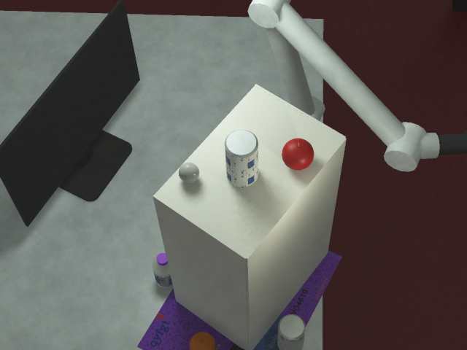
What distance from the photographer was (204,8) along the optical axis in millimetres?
3900

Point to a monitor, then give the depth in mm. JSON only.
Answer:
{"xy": [74, 124], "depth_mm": 2202}

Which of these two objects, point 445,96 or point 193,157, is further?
point 445,96

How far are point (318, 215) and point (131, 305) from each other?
23.04 inches

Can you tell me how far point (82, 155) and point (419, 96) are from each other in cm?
180.4

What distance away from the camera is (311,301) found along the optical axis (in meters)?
2.164

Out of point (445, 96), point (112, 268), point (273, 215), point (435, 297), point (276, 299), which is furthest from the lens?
point (445, 96)

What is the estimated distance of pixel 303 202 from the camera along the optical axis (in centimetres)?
174.2

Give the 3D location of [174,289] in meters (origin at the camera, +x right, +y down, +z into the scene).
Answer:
(-0.151, 0.290, 2.104)

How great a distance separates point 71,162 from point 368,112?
851 millimetres

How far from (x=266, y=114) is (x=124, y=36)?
63.6 centimetres

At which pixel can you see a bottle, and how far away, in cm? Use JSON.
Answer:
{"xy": [162, 271], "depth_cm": 211.4}

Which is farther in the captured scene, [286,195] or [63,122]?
[63,122]

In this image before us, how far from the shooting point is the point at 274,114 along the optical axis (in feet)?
5.873

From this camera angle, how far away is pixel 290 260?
1.925 metres

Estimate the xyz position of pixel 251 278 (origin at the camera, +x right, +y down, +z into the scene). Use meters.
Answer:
(0.037, 0.216, 1.719)

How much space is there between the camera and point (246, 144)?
160.8 cm

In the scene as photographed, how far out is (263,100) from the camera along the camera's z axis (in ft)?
5.937

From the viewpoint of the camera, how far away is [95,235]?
2.280 m
